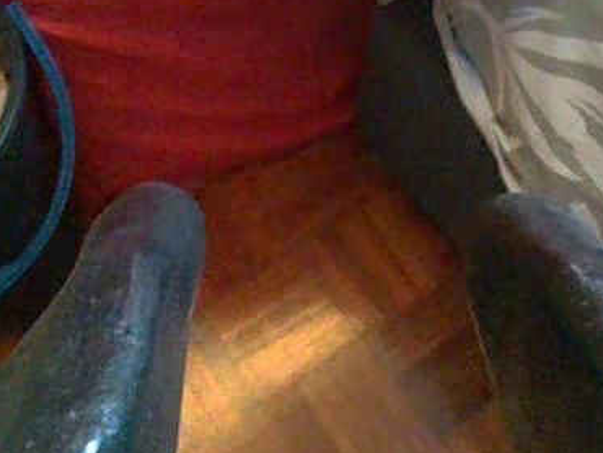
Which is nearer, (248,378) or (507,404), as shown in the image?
(507,404)

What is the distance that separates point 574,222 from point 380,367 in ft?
2.014

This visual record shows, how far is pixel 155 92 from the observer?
617mm

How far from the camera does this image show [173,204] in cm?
9.5

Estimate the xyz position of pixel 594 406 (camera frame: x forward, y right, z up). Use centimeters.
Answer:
(6.7, 2.9, -1.8)

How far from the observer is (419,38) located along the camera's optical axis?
21.58 inches

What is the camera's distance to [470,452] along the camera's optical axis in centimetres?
65.0

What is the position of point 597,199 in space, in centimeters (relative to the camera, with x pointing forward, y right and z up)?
(44.6, 20.0, 1.8)

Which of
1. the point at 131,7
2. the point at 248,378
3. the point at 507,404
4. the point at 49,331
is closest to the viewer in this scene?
the point at 49,331

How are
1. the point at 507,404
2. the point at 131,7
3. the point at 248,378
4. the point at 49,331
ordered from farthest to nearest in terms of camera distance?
1. the point at 248,378
2. the point at 131,7
3. the point at 507,404
4. the point at 49,331

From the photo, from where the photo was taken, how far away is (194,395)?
0.669 meters

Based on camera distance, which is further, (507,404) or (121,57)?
(121,57)

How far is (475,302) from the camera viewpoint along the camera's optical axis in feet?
0.339

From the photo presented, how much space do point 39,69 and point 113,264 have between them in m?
0.516

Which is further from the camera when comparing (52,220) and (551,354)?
(52,220)

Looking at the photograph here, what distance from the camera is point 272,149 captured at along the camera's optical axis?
0.757m

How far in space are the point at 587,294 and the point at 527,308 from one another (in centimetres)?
1.1

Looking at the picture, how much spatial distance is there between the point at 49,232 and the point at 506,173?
1.221 ft

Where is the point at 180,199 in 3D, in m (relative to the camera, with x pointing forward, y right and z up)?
(0.098, -0.019, 0.004)

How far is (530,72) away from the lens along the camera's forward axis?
440 millimetres

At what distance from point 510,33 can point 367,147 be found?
14.33 inches

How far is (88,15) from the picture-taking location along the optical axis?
0.526 meters

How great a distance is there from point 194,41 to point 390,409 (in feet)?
1.327
